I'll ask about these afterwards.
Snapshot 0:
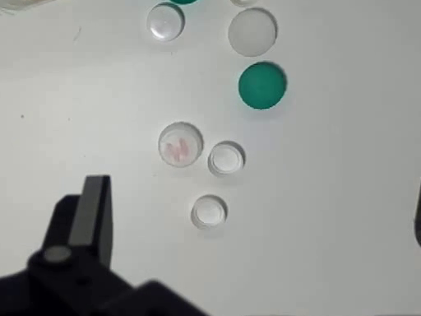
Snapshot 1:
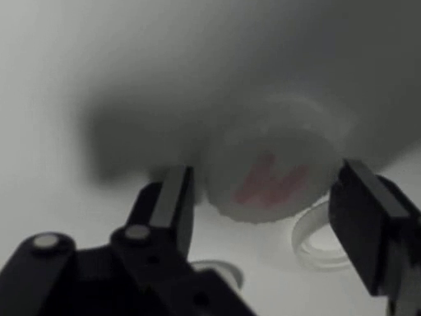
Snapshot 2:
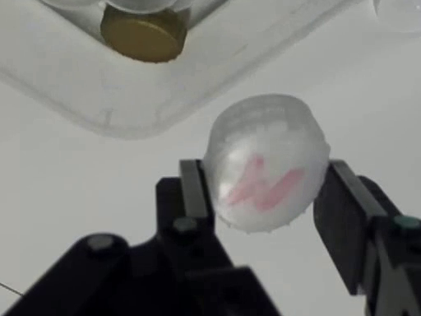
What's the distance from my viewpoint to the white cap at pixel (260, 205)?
0.168 metres
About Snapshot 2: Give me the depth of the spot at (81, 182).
0.379 metres
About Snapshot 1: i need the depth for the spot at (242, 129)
0.151 metres
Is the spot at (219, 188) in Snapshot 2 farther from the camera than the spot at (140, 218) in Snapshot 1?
yes
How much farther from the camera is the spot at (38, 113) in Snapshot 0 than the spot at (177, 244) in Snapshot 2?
0.389 metres
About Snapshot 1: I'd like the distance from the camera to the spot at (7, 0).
0.114 metres
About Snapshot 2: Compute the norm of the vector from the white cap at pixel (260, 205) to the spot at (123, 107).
0.148 metres
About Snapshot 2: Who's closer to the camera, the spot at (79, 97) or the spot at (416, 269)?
the spot at (416, 269)
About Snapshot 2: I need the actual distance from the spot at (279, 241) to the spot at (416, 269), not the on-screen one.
0.312 metres
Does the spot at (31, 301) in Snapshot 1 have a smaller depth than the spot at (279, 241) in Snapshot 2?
yes
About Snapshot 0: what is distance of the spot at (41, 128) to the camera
0.515 metres
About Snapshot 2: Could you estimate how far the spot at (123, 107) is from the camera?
0.295 metres
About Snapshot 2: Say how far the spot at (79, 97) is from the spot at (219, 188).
0.143 metres
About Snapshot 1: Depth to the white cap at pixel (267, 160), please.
0.157 metres
